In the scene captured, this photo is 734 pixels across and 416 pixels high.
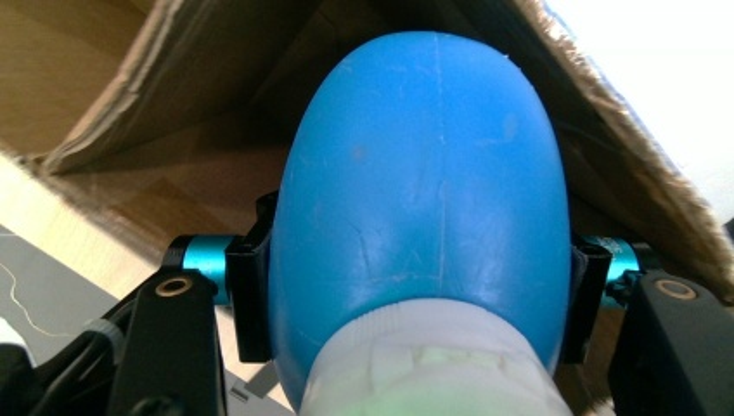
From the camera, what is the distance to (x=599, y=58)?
0.751 feet

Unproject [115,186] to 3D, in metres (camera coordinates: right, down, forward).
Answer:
(-0.062, -0.005, 0.092)

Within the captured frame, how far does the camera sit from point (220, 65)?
0.414 ft

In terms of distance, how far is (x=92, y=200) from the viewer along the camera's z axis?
0.084m

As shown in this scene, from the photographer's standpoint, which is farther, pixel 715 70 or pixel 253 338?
pixel 715 70

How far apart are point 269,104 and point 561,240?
0.663ft

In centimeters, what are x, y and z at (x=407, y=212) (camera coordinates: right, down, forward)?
(0.8, 0.1, 7.2)

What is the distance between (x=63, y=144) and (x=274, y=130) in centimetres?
15.7

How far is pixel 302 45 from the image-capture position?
22.4cm

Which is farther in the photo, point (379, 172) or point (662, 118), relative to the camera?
point (662, 118)

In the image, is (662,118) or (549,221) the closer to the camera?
(549,221)

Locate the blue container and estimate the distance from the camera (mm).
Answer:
[424,174], 73 mm

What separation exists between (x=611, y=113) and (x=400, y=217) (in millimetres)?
49

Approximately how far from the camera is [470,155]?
7.4 centimetres

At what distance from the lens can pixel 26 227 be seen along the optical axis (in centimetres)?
29.2

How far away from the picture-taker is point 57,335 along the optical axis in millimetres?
1202

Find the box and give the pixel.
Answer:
(199,85)

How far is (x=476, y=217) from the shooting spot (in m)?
0.072

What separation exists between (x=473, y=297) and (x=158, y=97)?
0.290 ft
